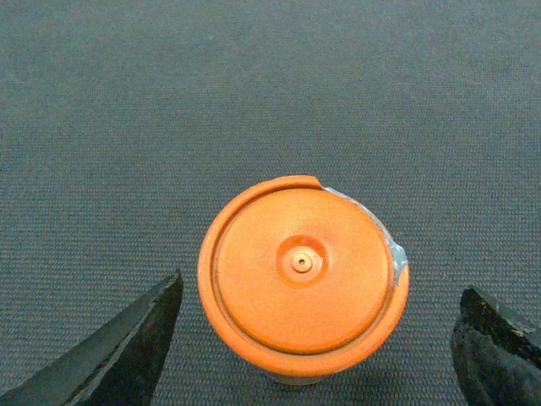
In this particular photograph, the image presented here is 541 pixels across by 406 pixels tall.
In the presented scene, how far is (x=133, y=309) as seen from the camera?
0.267ft

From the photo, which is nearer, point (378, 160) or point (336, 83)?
point (378, 160)

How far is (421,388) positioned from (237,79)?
0.204m

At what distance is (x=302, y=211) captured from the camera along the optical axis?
0.268 ft

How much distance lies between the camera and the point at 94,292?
0.154m

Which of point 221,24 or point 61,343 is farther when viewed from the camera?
point 221,24

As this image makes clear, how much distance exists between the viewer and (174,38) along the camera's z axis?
0.261m

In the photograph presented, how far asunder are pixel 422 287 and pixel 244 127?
0.131 metres

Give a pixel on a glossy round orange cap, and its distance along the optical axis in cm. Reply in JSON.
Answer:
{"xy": [303, 275], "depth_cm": 7.5}

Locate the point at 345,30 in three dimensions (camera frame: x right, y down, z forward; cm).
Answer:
(5.3, -13.9, 26.0)

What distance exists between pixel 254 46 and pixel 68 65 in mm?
136

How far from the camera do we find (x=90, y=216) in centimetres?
17.5

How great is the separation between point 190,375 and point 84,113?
0.582 ft

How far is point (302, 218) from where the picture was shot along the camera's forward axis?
0.265 ft

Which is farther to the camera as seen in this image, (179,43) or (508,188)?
(179,43)

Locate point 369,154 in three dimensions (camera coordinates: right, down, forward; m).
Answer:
(0.053, -0.032, 0.191)

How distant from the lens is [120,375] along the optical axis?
6.8cm

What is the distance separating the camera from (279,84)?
0.742 ft
